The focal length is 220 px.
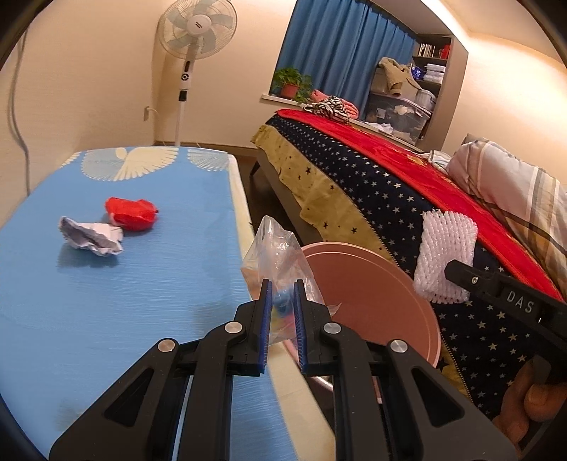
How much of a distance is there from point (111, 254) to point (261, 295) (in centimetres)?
21.5

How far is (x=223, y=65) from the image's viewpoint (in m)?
1.096

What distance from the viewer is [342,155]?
1.603 ft

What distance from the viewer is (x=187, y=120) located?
1.260 metres

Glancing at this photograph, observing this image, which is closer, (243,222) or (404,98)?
(243,222)

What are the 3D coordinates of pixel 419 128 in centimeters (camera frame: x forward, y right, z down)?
(188.0, 151.0, -114.9)

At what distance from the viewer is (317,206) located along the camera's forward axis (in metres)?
0.556

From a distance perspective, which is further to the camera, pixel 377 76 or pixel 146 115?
pixel 377 76

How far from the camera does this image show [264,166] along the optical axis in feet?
3.422

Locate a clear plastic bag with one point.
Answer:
[275,255]

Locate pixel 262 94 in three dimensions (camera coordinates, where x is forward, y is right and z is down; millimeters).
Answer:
(1330, -151, -976)

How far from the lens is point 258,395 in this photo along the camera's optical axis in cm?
12.4

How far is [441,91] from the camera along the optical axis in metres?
1.588

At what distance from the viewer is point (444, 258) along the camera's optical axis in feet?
0.509

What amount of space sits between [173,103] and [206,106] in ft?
0.781

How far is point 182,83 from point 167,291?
50.30 inches

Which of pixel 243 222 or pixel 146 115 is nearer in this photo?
pixel 243 222

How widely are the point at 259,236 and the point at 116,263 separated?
0.602 feet
